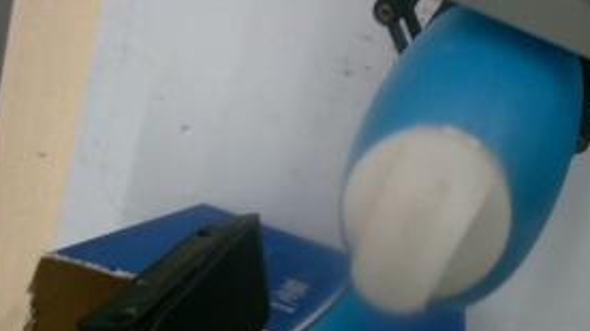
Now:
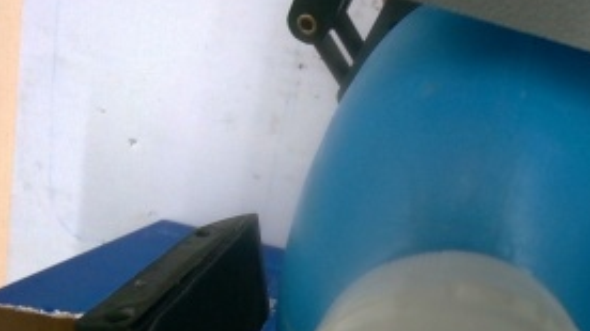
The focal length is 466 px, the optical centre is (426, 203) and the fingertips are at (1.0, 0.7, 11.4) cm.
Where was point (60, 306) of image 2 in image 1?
[120, 266]
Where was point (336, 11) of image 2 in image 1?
[407, 7]
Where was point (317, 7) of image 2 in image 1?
[394, 1]
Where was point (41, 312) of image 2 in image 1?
[105, 270]
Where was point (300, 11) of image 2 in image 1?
[382, 3]
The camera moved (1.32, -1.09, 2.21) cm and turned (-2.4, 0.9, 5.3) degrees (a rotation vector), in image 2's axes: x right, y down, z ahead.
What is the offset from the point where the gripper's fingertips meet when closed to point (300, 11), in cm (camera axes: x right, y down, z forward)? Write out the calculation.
In image 1: (382, 3)
Lens distortion: small
Corrected for the turn = (382, 3) rotated by (2.4, -0.9, -5.3) degrees = (354, -16)
Parallax in x = 354 - 300 = 54 px
Pixels from centre = 354 - 426 = -72 px
Depth = (focal length * move right - pixels from centre * move ahead) / parallax = (466 * 1.32 - (-72) * 2.21) / 54 = (615.12 - (-159.12)) / 54 = 774.24 / 54 = 14.3 cm
Right of the camera = (x - centre x) * depth / focal length = (300 - 426) * 14.3 / 466 = -3.9 cm
Down from the camera = (y - centre y) * depth / focal length = (11 - 203) * 14.3 / 466 = -5.9 cm
From the fingertips = (right, down, depth) - fingertips = (-3.9, -5.9, 14.3) - (1.0, 0.7, 11.4) = (-4.9, -6.6, 2.9) cm
Between the fingers? no
